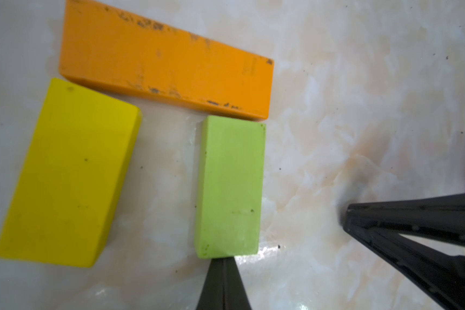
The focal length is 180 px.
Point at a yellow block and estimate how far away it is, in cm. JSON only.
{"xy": [61, 212], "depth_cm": 6.4}
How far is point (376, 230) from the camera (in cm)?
10.5
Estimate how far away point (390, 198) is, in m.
0.138
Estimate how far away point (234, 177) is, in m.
0.084
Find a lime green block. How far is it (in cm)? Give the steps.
Position in the image: (234, 139)
Edges: (225, 256), (234, 119)
Apparent span = √((234 - 225)² + (256 - 119)²) = 137 px
True span ≈ 5.9 cm
Depth = focal length × true span / apparent span = 180 × 5.9 / 137 = 7.8 cm
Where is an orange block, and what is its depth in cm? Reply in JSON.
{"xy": [124, 53], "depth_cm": 7.0}
